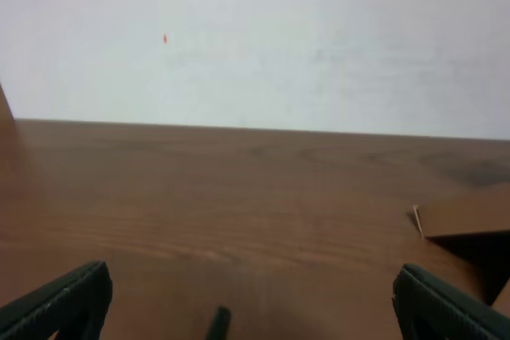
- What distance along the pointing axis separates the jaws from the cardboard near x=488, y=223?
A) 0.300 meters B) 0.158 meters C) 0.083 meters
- B
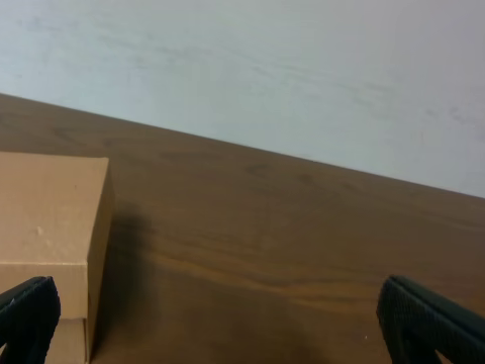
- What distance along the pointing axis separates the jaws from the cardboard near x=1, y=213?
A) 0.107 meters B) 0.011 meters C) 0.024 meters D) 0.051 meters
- A
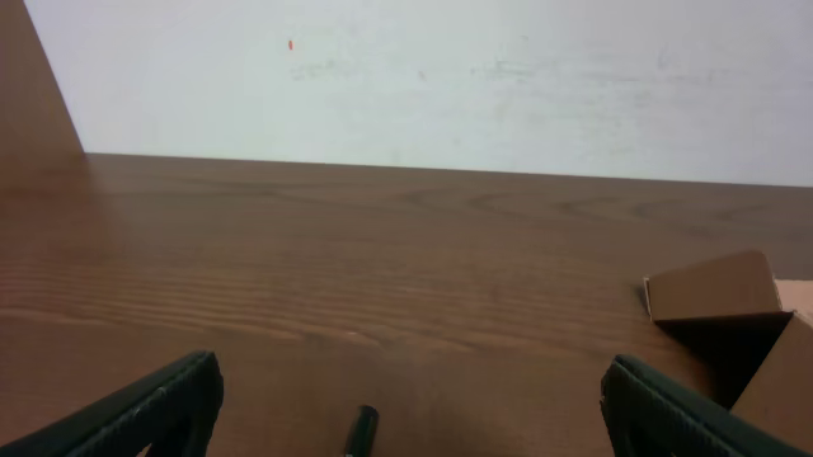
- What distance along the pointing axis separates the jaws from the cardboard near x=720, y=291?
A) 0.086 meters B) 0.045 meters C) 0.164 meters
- C
